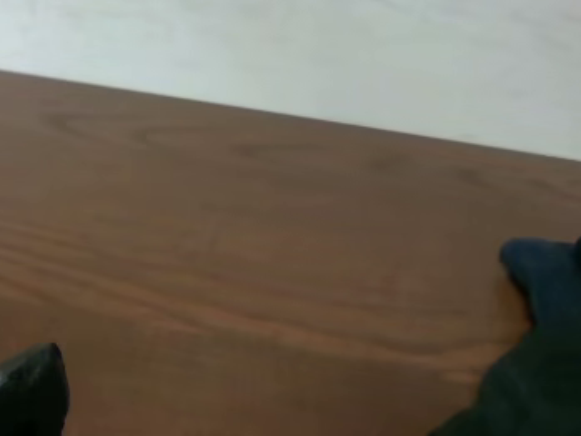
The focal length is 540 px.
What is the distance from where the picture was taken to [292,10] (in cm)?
53.8

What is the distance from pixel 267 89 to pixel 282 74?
0.025 metres

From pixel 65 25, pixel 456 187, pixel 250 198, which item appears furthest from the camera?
pixel 65 25

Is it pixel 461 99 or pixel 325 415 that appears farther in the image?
pixel 461 99

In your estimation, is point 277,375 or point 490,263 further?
point 490,263

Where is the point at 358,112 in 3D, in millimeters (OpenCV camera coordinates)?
(76, -116, 583)

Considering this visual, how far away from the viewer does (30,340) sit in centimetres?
31.8

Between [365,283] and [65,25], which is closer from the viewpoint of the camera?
[365,283]

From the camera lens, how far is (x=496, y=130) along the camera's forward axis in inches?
22.43

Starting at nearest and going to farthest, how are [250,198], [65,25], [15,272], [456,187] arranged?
[15,272] → [250,198] → [456,187] → [65,25]

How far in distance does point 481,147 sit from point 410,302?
0.290 meters

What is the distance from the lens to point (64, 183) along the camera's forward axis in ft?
1.493

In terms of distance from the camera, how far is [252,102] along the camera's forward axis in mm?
599

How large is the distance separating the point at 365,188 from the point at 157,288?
21.7 cm

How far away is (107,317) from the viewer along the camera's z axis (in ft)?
1.107

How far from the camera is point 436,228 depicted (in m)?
0.447

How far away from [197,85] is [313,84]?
13.1 cm

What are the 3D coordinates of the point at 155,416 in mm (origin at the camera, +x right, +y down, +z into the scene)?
(-67, 100, 283)

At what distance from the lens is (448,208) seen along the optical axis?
18.69 inches

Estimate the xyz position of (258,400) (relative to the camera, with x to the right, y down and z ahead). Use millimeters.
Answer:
(-16, 97, 296)

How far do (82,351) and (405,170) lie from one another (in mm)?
338

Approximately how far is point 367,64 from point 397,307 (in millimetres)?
291

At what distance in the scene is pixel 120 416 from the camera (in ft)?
0.925
